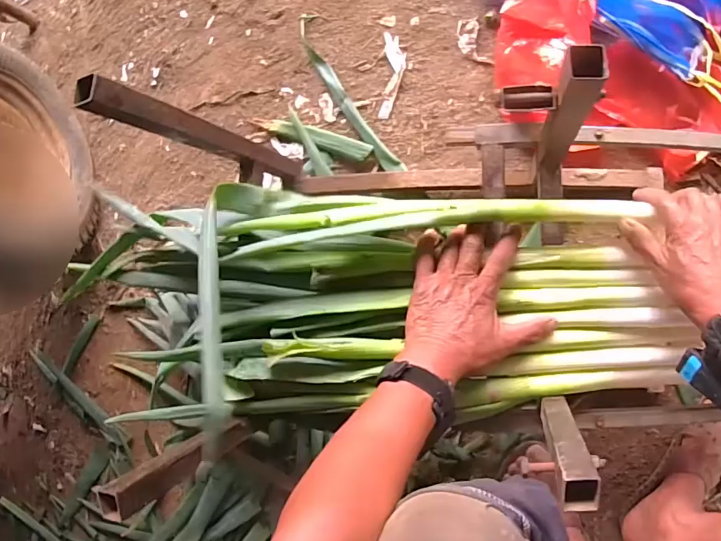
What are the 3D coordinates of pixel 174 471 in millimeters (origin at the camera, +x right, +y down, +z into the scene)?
(-178, 174, 419)

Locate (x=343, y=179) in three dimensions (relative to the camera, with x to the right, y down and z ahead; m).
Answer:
(-0.027, -0.128, 0.717)

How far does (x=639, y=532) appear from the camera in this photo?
0.54 meters

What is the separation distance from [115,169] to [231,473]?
60.0 centimetres

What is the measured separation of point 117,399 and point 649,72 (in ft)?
3.44

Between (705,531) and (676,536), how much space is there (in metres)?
0.05

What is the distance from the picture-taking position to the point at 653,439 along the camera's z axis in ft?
2.02

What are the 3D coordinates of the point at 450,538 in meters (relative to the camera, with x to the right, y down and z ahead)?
(0.051, 0.169, 0.288)

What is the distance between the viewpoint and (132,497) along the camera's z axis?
36.6cm

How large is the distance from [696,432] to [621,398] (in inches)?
4.88

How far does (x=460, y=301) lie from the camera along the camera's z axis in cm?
49.5

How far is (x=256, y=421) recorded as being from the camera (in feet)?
1.92

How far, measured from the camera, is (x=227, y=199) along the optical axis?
0.59m

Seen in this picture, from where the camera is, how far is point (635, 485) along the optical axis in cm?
61.8

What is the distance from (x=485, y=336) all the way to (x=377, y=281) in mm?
139

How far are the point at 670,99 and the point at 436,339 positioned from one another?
1.589 ft

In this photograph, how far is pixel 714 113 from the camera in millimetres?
547

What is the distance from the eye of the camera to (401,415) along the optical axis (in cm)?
40.7
